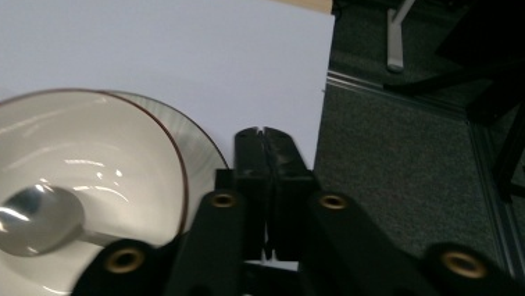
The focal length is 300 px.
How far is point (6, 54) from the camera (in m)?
0.263
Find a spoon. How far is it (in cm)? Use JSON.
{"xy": [36, 221], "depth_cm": 13.6}
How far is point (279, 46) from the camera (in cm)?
30.6
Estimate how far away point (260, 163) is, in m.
0.086
